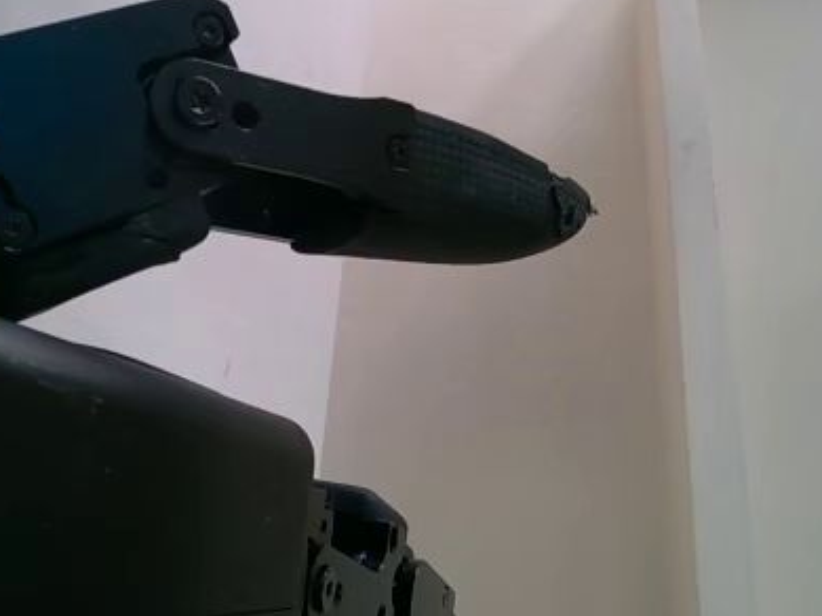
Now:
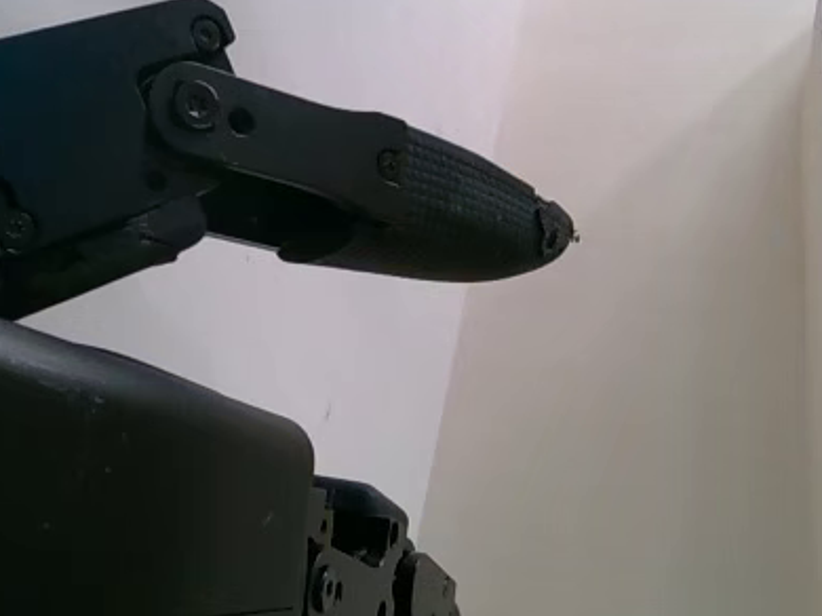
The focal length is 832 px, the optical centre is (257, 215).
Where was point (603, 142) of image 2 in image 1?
[463, 60]
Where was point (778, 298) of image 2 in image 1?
[626, 195]
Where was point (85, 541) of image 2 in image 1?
on the gripper
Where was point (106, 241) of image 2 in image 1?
on the gripper
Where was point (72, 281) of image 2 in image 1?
on the gripper
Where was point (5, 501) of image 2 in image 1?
on the gripper
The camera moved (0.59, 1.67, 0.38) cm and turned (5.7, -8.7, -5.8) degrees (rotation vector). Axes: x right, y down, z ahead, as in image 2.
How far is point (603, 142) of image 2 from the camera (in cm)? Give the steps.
In image 1: (463, 60)
Lens distortion: small
Corrected for the turn = (463, 60) rotated by (-5.7, 8.7, 5.8) degrees = (611, 167)
Shift in y = 167 - 142 = 25 px
Pixels from centre = 167 - 215 = -48 px
Depth = (focal length * move down - pixels from centre * move ahead) / shift = (832 * 1.67 - (-48) * 0.38) / 25 = (1389.44 - (-18.24)) / 25 = 1407.68 / 25 = 56.3 cm
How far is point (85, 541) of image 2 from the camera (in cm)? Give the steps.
In image 1: it moves with the camera, so can't triangulate
Estimated depth: about 6.7 cm
